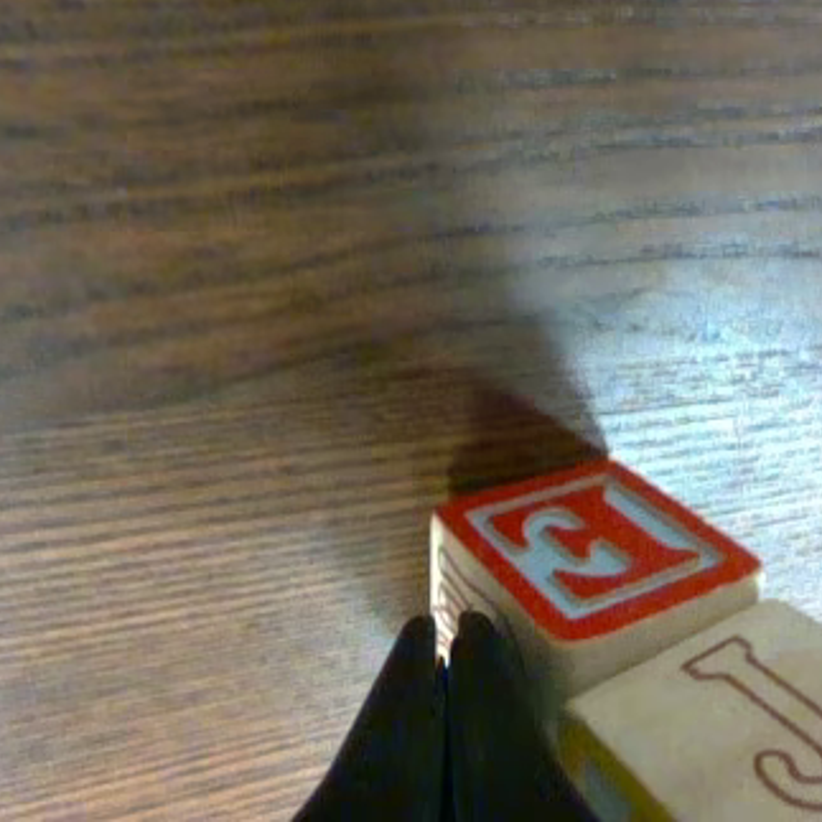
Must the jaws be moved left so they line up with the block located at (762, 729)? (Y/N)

N

